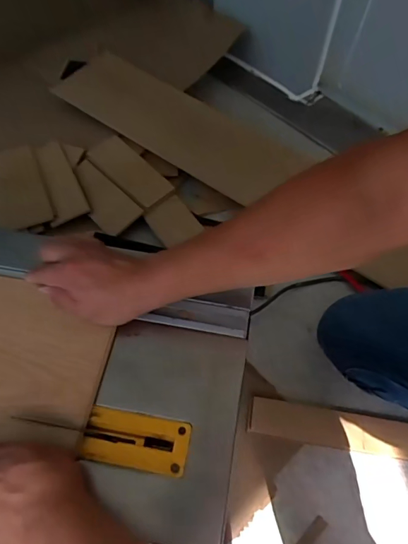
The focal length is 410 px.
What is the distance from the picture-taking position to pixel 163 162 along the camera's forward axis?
933 mm

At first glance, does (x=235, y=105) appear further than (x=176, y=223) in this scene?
Yes

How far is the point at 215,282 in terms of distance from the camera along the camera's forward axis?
16.26 inches

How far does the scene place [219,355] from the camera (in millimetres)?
441

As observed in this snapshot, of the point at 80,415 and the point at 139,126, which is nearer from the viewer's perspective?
the point at 80,415

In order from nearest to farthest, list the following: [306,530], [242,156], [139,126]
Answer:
1. [306,530]
2. [139,126]
3. [242,156]

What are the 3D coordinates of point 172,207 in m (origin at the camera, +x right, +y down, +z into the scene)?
(-0.067, -0.138, 0.882)

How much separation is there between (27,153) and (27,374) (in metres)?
0.650

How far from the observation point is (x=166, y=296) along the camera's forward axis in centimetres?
42.3

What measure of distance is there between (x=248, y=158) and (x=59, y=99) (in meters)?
0.499

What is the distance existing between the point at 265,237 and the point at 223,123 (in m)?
0.757

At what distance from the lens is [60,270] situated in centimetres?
43.4

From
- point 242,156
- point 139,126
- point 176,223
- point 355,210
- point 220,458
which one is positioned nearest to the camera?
point 355,210

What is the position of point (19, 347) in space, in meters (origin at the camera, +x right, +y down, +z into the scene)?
(-0.193, 0.079, 0.430)

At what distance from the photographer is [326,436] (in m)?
0.677

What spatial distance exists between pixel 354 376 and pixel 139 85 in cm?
74.3

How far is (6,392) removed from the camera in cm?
40.8

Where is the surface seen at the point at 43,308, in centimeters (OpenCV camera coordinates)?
(-17.5, 4.0, 44.9)

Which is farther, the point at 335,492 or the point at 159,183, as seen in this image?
the point at 159,183

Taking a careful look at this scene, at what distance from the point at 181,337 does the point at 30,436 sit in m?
0.176

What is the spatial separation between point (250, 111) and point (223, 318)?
79.3 cm

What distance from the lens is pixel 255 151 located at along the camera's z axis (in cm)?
109.8

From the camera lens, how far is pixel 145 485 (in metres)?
0.380
